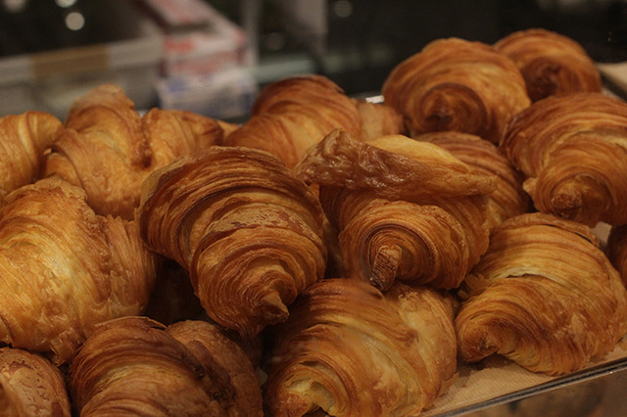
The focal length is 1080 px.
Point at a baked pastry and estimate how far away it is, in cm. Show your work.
Pixel: (401, 208)
Edges: (305, 157), (481, 253)
Size in pixels = sqrt((481 - 305)**2 + (253 - 157)**2) = 200 px
True size ~ 9.7 cm
Depth = focal length * true size / size in pixels = 1080 * 9.7 / 200 = 52.4 cm
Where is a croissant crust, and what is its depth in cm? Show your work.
Pixel: (236, 233)
Edges: (168, 166), (297, 294)
Size in pixels = sqrt((297 - 168)**2 + (294 - 166)**2) = 182 px
True size ~ 8.3 cm
Depth = focal length * true size / size in pixels = 1080 * 8.3 / 182 = 49.3 cm
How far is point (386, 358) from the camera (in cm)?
50.3
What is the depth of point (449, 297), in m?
0.542
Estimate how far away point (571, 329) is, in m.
0.525
